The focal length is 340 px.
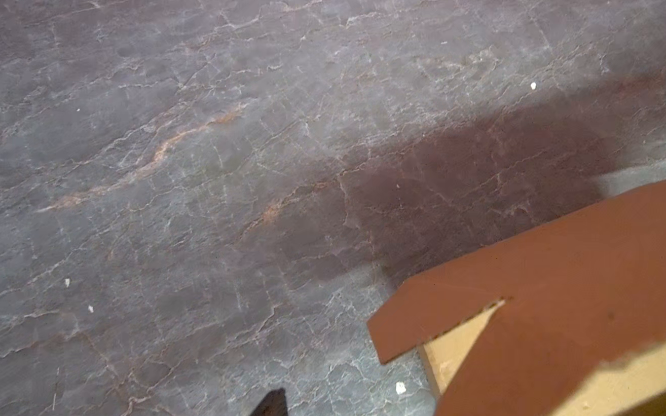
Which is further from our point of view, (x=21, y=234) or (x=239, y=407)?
(x=21, y=234)

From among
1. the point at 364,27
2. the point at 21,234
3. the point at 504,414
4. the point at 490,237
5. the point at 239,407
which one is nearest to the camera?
the point at 504,414

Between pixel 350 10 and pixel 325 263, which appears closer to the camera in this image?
pixel 325 263

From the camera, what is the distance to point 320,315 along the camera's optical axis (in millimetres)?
261

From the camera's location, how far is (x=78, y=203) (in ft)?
1.038

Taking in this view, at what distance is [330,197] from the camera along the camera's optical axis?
0.966 feet

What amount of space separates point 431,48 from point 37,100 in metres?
0.373

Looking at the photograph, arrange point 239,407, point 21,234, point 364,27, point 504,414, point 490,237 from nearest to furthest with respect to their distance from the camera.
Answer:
point 504,414 → point 239,407 → point 490,237 → point 21,234 → point 364,27

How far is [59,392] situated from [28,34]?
1.068 ft

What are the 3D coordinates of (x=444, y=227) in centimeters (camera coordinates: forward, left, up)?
(27.4, -9.3, -1.5)

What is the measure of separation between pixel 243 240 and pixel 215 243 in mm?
22

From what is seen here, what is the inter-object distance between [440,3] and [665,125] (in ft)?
0.827

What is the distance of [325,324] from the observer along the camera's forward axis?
259 mm

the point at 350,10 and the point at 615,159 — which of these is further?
the point at 350,10

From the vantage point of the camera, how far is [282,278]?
0.901 feet

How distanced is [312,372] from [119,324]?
14.6 cm

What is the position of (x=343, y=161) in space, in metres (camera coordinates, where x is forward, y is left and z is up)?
(0.305, -0.011, 0.038)

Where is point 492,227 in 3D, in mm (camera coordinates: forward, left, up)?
(269, -134, -15)

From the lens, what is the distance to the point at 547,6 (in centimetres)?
34.7

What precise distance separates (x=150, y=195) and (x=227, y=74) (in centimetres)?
12.8

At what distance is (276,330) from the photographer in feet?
0.858

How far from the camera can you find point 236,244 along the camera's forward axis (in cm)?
28.9

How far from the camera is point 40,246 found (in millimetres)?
306
